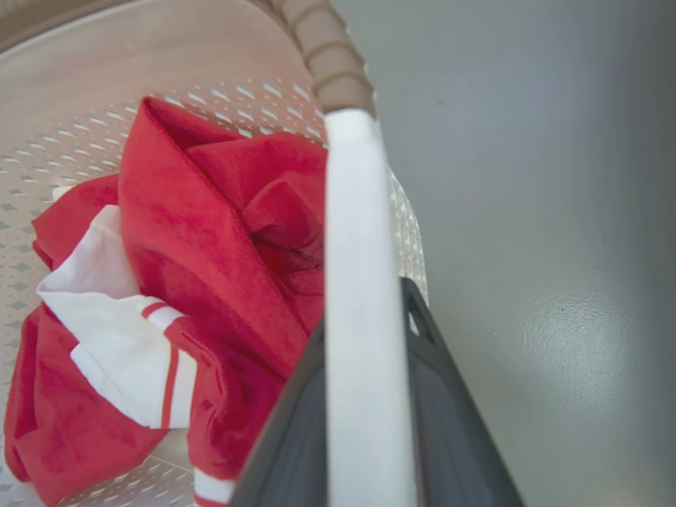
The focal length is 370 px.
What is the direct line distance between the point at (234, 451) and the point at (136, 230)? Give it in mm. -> 103
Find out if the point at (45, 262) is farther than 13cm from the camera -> Yes.
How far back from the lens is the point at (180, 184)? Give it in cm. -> 15.7
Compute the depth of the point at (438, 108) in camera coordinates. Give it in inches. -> 8.6
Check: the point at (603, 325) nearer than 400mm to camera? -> Yes.
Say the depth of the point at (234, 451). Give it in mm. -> 118
